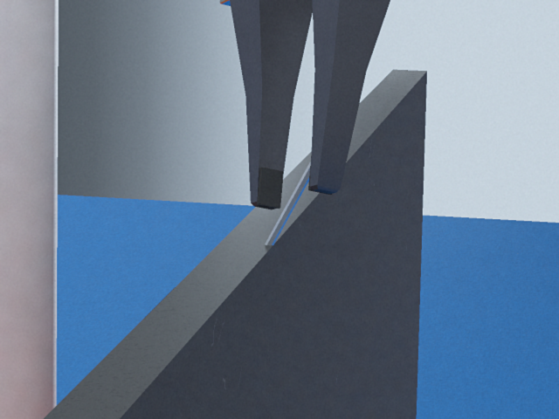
Point 22,130 is how far from point 167,242, in centimeters?
About 418.6 centimetres
Where along the depth axis is point 66,207, counting from the camera, in centimeters?
About 563.7 centimetres
Distance between point 66,207 and point 330,85 please
I need it in centimeters.
About 492.0 centimetres
distance from camera to point 22,130, in centimeters?
About 106.6 centimetres
